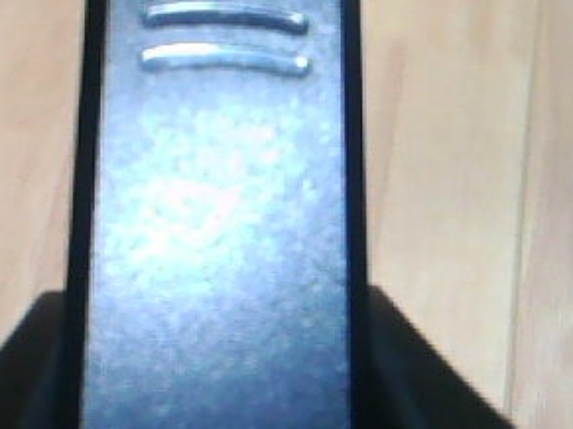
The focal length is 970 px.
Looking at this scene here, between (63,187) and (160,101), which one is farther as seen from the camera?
(63,187)

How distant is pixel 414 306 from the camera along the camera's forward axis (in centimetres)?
33.4

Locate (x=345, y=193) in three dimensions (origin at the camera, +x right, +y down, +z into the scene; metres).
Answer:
(0.006, -0.002, 0.100)

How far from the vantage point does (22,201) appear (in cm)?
35.5

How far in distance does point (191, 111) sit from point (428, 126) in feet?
0.92

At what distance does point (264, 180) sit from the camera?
9.8 cm

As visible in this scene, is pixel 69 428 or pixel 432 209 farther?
pixel 432 209

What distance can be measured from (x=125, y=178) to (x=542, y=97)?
307mm

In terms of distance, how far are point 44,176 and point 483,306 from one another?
0.539ft

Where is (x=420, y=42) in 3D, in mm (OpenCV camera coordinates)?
(55, -70, 394)

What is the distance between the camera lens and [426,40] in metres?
0.39

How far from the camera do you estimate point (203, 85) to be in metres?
0.10

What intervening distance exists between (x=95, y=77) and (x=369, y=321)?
0.04m

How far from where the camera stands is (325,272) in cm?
9.7

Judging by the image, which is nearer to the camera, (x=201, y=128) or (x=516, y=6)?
(x=201, y=128)

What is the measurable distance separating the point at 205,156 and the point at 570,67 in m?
0.32

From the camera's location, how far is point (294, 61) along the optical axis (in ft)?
0.34

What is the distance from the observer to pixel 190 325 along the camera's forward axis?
92 mm

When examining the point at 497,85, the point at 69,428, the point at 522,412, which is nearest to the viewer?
the point at 69,428

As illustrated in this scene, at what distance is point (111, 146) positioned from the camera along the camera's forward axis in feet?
0.32

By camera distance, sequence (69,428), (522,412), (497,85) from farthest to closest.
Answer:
1. (497,85)
2. (522,412)
3. (69,428)

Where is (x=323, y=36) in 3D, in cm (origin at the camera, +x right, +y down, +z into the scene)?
(0.4, -1.9, 10.4)

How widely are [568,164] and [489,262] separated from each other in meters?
0.05
